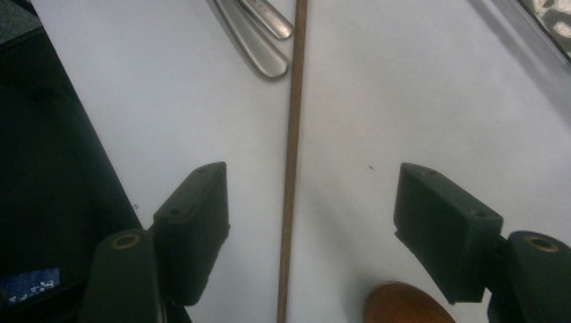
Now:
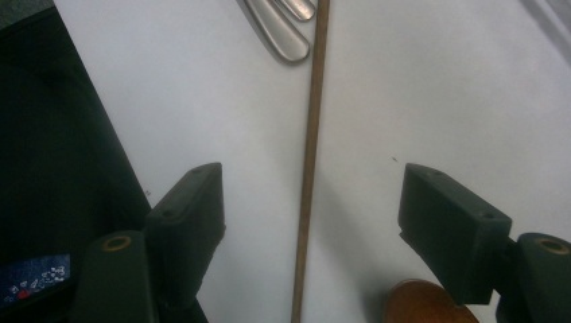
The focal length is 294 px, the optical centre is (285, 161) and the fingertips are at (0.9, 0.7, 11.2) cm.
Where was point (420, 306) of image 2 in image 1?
[399, 307]
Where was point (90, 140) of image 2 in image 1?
[79, 156]
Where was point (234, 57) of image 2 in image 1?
[218, 74]
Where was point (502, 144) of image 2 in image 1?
[472, 151]
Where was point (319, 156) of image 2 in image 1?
[300, 166]
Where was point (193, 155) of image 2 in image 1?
[181, 169]
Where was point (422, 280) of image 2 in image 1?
[398, 282]
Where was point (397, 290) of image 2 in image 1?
[375, 292]
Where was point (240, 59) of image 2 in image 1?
[223, 77]
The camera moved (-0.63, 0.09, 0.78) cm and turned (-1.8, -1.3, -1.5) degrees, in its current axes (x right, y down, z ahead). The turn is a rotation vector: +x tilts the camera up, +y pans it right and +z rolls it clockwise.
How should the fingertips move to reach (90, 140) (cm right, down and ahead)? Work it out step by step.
Same point in image 1: (79, 156)
Lens distortion: small
Corrected for the turn = (79, 156) rotated by (1.8, 1.3, 1.5) degrees = (89, 142)
Parallax in y = 142 − 140 = 2 px, too small to triangulate
Estimated depth ≈ 20.6 cm
Right of the camera = (x − centre x) × depth ÷ focal length = (90 − 285) × 20.6 ÷ 294 = -13.7 cm
Down from the camera = (y − centre y) × depth ÷ focal length = (140 − 161) × 20.6 ÷ 294 = -1.5 cm
Offset = (right, down, depth) − fingertips = (-13.7, -1.5, 20.6) − (0.9, 0.7, 11.2) = (-14.6, -2.2, 9.4) cm
Between the fingers? no
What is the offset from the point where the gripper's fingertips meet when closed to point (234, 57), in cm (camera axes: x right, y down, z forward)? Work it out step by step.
Same point in image 1: (218, 74)
Lens distortion: small
Corrected for the turn = (218, 74) rotated by (1.8, 1.3, 1.5) degrees = (227, 63)
Parallax in x = 227 − 234 = -7 px, too small to triangulate
Estimated depth ≈ 17.0 cm
Right of the camera = (x − centre x) × depth ÷ focal length = (234 − 285) × 17.0 ÷ 294 = -2.9 cm
Down from the camera = (y − centre y) × depth ÷ focal length = (57 − 161) × 17.0 ÷ 294 = -6.0 cm
Offset = (right, down, depth) − fingertips = (-2.9, -6.0, 17.0) − (0.9, 0.7, 11.2) = (-3.8, -6.7, 5.8) cm
Between the fingers? no
